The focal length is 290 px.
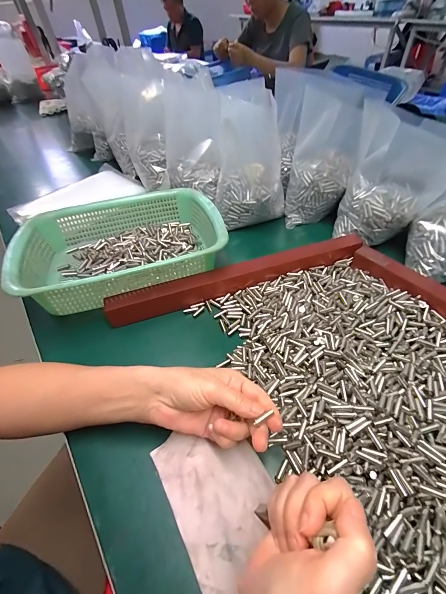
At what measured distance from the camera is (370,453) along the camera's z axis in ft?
0.85

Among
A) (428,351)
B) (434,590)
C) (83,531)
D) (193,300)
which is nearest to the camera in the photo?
(434,590)

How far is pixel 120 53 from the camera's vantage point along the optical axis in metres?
0.76

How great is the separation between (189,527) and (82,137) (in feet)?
3.02

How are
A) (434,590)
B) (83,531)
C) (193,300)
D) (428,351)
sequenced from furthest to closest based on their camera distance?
(83,531) > (193,300) > (428,351) > (434,590)

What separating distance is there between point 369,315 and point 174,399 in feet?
0.89

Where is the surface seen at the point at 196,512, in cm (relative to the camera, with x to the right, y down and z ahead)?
(-2.2, 18.6, 26.4)

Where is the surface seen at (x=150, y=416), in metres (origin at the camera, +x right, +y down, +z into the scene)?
(-0.067, 0.110, 0.279)

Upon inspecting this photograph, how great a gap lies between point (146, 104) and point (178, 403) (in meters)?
0.62

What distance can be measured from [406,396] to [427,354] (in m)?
0.07

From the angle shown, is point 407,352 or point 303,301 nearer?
point 407,352

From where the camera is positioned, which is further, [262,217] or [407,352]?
[262,217]

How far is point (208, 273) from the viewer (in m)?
0.42

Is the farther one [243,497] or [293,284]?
[293,284]

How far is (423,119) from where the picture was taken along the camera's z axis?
1.246 ft

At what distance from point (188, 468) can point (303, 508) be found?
12.7 cm

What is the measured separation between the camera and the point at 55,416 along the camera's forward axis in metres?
0.29

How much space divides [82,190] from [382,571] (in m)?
0.77

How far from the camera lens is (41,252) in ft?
1.50

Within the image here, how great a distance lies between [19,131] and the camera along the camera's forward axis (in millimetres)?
1235

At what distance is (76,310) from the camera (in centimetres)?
39.8

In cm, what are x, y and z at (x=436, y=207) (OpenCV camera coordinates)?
(31.1, -13.2, 39.5)

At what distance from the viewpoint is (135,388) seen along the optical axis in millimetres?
283
